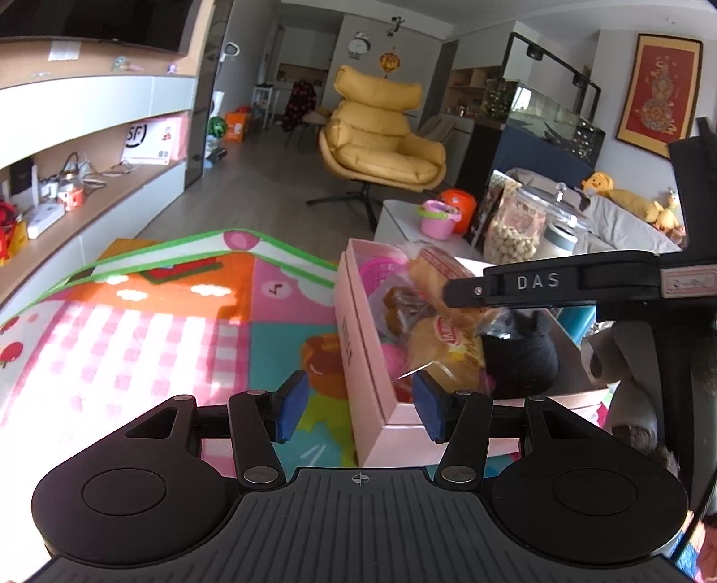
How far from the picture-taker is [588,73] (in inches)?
81.92

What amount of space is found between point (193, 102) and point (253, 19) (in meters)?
2.63

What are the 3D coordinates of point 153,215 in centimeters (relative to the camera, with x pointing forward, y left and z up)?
(146.0, 105.7, 41.3)

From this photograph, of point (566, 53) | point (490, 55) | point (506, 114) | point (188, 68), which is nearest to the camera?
point (188, 68)

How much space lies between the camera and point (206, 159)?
2359 mm

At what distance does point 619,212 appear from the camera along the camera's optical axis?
167.4cm

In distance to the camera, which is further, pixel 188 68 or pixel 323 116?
pixel 323 116

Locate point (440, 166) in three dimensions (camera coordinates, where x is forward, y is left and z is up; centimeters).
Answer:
(181.2, -47.6, 75.0)

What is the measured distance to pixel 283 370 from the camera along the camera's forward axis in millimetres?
248

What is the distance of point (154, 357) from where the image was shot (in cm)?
21.9

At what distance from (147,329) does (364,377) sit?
184mm

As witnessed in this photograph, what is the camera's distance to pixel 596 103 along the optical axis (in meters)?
1.93

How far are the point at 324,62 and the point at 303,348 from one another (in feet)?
18.86

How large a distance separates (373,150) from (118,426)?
1822 mm

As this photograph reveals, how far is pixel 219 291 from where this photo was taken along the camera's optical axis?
0.31m

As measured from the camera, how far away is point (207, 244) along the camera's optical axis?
37.0 cm

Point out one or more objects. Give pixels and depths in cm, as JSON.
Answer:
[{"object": "colourful play mat", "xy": [148, 323], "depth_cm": 24.4}]

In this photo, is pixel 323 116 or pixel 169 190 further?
pixel 323 116
